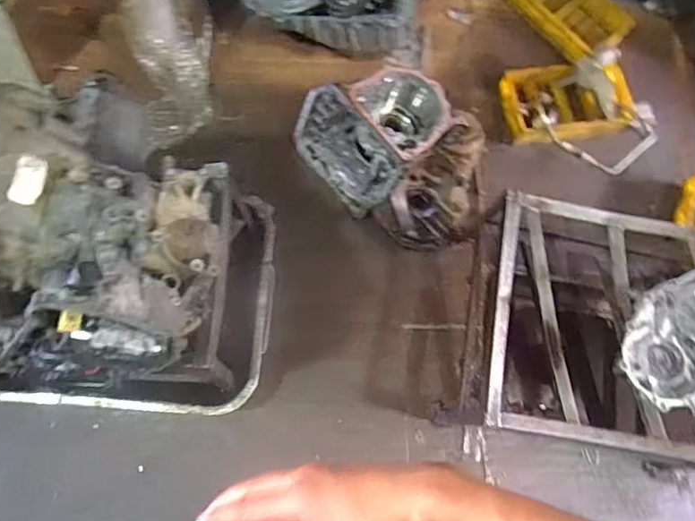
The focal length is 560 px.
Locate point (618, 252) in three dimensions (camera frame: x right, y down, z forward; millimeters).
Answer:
(574, -14, 1211)

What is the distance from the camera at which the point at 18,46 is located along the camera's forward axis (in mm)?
1475

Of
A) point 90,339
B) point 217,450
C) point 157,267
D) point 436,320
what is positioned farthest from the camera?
point 436,320

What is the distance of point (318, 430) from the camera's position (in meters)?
1.319

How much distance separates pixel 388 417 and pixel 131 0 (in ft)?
4.095

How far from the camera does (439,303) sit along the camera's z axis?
1.438m

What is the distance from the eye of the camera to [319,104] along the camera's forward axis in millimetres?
1450

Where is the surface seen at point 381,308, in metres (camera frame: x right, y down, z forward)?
(0.087, 0.123, 1.427)

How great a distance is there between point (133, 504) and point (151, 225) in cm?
75.9

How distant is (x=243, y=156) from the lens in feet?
5.064

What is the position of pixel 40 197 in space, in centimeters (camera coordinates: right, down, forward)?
(-42.2, -8.6, 76.7)

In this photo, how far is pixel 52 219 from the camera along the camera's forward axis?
75.2cm

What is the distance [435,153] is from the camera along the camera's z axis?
55.13 inches

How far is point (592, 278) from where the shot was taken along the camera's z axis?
139.3 centimetres

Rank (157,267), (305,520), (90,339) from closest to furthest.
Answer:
(305,520)
(90,339)
(157,267)

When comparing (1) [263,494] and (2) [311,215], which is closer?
(1) [263,494]

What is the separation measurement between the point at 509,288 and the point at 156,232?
0.690 metres

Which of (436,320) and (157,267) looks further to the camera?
(436,320)

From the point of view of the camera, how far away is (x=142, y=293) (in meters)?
0.780

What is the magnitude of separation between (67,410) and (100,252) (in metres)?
0.744

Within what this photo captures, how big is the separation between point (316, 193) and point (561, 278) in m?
0.667

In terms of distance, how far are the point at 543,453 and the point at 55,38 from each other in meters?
1.811

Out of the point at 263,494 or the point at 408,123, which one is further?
the point at 408,123
